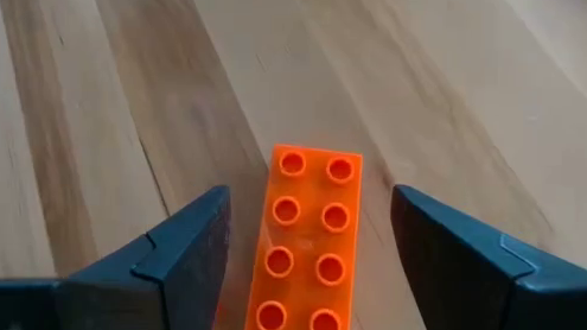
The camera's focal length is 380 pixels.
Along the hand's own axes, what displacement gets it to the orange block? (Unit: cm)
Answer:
left: 0.2 cm, down: 2.0 cm, forward: 0.5 cm
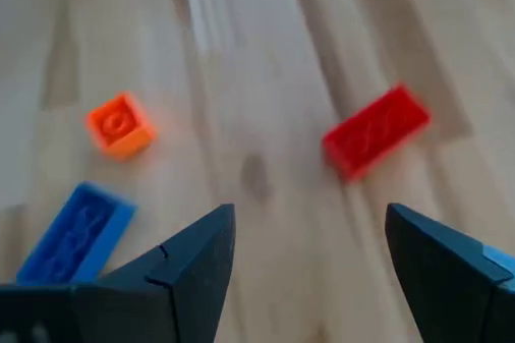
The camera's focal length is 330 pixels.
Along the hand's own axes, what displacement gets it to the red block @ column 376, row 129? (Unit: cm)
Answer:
right: 4.7 cm, up: 0.2 cm, forward: 10.3 cm
